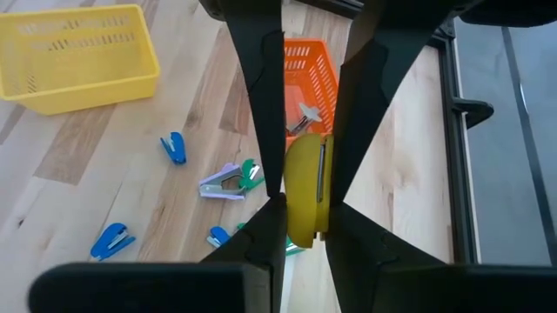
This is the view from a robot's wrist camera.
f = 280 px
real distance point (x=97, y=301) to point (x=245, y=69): 7 cm
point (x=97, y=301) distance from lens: 4 cm
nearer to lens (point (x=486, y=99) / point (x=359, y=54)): point (x=359, y=54)
